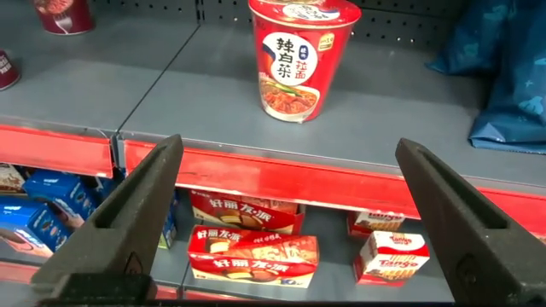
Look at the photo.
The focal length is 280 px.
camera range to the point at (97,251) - 2.7 in.
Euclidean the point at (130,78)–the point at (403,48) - 16.7 in.
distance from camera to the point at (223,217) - 25.1 in.
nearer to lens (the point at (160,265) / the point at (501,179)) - The point at (501,179).
